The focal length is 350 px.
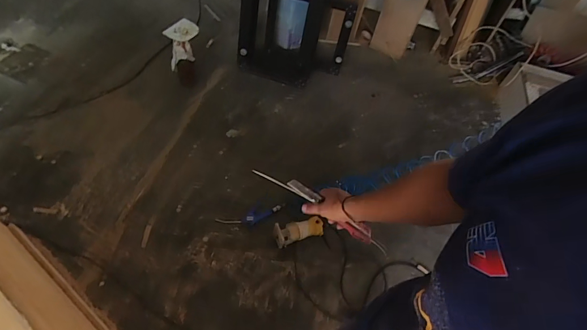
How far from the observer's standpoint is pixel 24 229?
1.368 meters

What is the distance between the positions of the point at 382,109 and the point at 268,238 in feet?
3.123

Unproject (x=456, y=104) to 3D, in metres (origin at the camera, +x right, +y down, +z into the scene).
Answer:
(0.921, -0.343, 1.995)

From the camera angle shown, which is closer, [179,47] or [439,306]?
[439,306]

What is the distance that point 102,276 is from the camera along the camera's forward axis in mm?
1283

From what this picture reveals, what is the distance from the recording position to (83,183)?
145.0cm

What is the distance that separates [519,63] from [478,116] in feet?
1.321

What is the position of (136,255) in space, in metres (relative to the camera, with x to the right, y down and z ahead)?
(-0.588, 0.339, 1.328)

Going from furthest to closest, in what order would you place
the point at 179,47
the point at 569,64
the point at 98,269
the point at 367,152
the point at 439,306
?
1. the point at 569,64
2. the point at 367,152
3. the point at 179,47
4. the point at 98,269
5. the point at 439,306

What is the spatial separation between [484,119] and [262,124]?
1222 millimetres

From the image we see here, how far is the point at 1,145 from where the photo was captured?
4.767 ft

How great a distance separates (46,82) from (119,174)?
73.7cm

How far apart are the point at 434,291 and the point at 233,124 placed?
4.965 ft

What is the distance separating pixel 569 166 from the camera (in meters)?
0.216

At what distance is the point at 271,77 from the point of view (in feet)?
6.348

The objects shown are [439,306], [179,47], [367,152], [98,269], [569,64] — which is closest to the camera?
[439,306]

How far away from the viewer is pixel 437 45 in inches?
87.58

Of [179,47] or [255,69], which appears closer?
[179,47]

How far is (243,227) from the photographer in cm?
146.4

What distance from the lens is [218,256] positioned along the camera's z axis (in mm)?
1369

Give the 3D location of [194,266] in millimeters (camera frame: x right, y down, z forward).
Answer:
(-369, 377, 1320)

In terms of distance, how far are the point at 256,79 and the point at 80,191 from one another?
973 mm

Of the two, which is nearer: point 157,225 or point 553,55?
point 157,225
